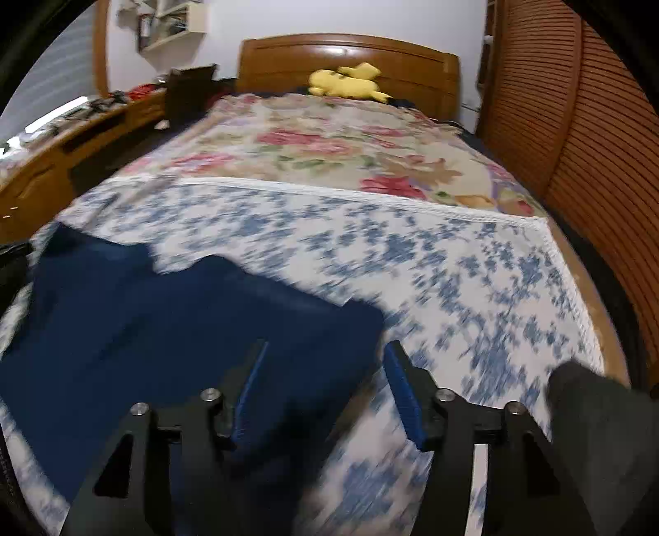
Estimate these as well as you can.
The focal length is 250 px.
Taking depth into account, pixel (456, 329) and the cloth @ (144, 322) are 253 millimetres apart.
Pixel (308, 452) appears at a camera distance of 125 millimetres.
Of the two, the cloth @ (144, 322) and pixel (381, 147), the one nearest the camera is the cloth @ (144, 322).
Pixel (381, 432) and pixel (381, 147) sit about 571 millimetres from each other.
As the crow flies, pixel (260, 264) to pixel (308, 452) is 163 millimetres.
Pixel (386, 95) and pixel (318, 401) sit about 1357 millimetres from each other.
For pixel (260, 264) versus pixel (318, 401), closer to the camera is pixel (318, 401).
In the comparison between pixel (381, 432) and pixel (386, 95), the closer to the camera is pixel (381, 432).
